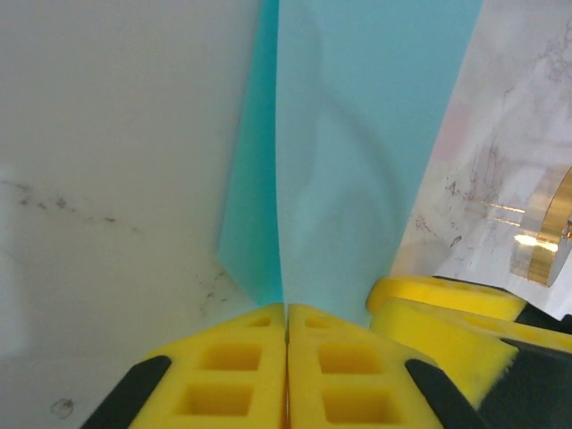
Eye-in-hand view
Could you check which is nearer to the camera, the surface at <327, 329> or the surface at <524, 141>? the surface at <327, 329>
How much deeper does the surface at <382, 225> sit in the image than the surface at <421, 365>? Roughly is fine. 0.08 metres
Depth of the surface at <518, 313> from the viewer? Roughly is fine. 0.14 metres
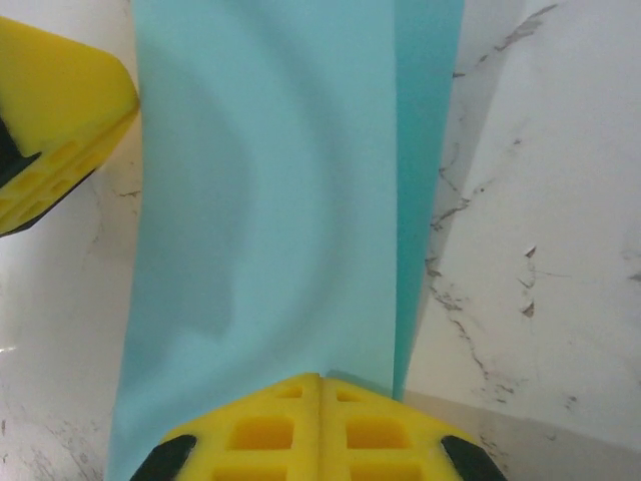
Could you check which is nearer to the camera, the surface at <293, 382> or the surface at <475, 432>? the surface at <475, 432>
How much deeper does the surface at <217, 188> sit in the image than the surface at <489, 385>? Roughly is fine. 0.03 metres
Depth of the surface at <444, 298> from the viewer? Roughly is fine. 0.06 metres
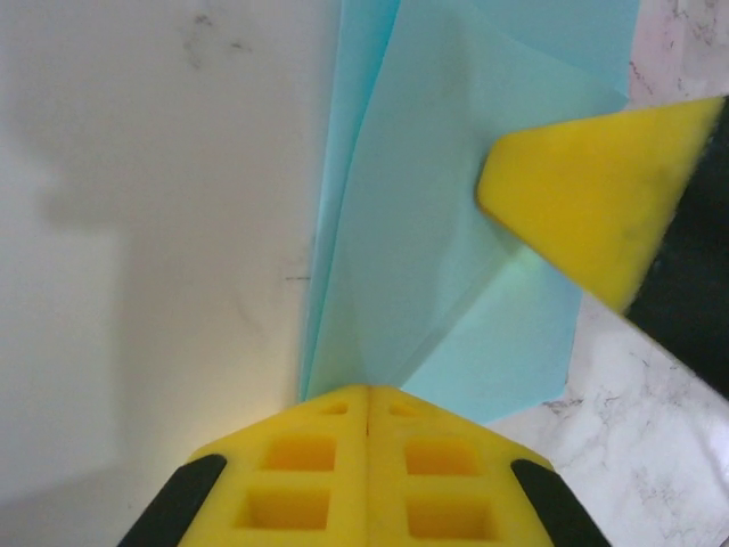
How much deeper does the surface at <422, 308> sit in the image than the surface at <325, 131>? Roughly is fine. 0.02 metres
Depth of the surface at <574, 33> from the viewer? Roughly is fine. 0.11 metres
